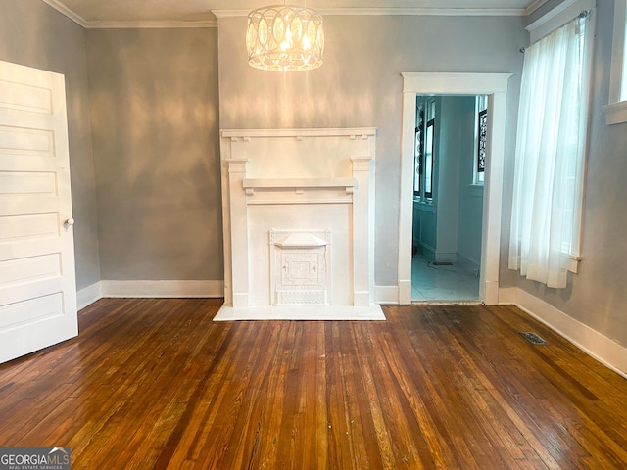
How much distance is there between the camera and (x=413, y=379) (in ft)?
8.79

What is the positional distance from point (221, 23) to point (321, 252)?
91.2 inches

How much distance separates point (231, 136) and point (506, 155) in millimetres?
2629

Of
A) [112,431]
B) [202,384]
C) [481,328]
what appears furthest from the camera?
[481,328]

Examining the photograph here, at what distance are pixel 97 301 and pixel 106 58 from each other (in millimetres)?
2479

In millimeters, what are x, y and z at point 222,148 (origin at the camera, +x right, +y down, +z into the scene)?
(-856, -819, 4020)

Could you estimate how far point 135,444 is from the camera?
6.70ft

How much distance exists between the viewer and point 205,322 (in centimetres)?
377

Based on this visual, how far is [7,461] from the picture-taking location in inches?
76.0

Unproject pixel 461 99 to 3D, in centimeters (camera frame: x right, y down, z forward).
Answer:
(206, -189, 592)

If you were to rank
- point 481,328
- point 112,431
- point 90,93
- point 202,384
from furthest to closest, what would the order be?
point 90,93
point 481,328
point 202,384
point 112,431

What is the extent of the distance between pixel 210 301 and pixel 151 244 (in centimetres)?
88

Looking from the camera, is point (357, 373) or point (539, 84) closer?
point (357, 373)

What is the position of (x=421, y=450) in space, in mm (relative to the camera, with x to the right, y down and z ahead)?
(503, 1004, 1978)

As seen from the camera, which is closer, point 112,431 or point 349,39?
point 112,431

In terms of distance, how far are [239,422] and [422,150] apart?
5976 millimetres

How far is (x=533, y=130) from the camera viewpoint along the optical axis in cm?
365

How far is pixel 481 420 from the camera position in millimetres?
2225

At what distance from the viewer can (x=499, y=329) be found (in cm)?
353

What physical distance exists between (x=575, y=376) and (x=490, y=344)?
618mm

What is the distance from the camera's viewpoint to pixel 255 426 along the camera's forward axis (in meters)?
2.18

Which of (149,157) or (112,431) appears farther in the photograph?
(149,157)

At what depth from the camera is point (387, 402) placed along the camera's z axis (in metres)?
2.40
